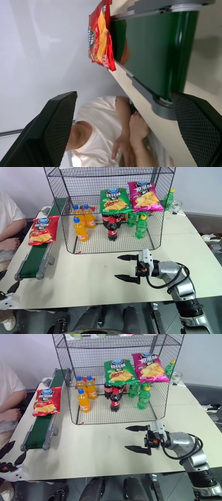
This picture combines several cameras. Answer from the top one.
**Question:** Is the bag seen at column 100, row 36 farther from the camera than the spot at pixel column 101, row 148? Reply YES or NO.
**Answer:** NO

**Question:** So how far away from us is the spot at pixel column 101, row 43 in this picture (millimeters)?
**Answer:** 289 mm

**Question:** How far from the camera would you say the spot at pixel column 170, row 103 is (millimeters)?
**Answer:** 123 mm

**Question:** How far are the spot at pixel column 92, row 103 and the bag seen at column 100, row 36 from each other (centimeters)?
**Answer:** 62.9 cm

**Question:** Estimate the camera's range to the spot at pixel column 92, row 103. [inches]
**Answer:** 34.2 in

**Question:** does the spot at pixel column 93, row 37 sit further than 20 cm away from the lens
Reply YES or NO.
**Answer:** YES

